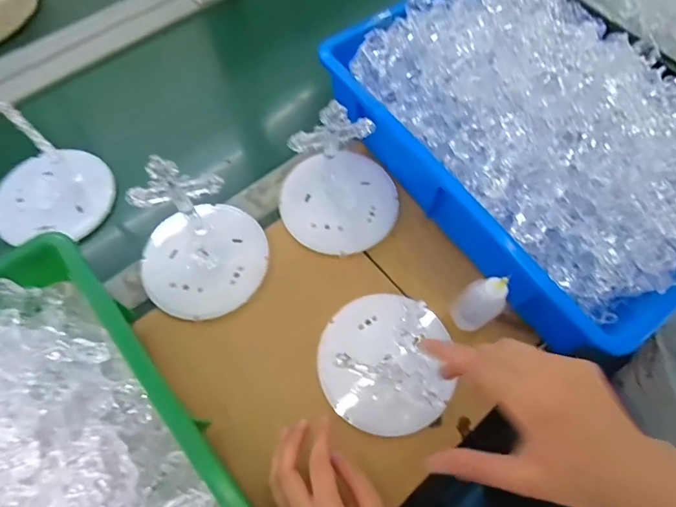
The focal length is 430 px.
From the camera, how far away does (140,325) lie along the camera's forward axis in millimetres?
421

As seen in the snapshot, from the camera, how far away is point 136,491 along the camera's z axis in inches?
12.11

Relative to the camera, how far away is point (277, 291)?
0.446 meters

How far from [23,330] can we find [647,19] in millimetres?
650

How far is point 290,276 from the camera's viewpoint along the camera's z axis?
453mm

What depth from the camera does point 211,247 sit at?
459mm

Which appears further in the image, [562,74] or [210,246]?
[210,246]

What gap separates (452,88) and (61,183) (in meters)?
0.451

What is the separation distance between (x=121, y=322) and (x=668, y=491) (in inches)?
15.24

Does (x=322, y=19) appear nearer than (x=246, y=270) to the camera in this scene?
No

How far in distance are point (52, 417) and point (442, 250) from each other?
1.250ft

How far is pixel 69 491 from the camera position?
0.926ft

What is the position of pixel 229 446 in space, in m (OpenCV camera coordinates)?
(-0.094, 0.169, 0.377)

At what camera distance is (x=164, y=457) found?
0.328m

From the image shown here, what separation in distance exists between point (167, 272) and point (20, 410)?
17.7cm

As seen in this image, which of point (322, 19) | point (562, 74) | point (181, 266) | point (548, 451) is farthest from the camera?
point (322, 19)

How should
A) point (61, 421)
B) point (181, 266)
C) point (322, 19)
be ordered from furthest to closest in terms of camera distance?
point (322, 19) > point (181, 266) > point (61, 421)

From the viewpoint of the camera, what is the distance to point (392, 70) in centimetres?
46.0

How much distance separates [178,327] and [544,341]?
1.190ft

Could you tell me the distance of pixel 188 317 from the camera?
0.429m

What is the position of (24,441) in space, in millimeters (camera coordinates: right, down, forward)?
(-209, 125, 288)

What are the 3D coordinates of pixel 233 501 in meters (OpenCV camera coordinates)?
(-0.071, 0.169, 0.294)

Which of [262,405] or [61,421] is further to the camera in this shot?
[262,405]
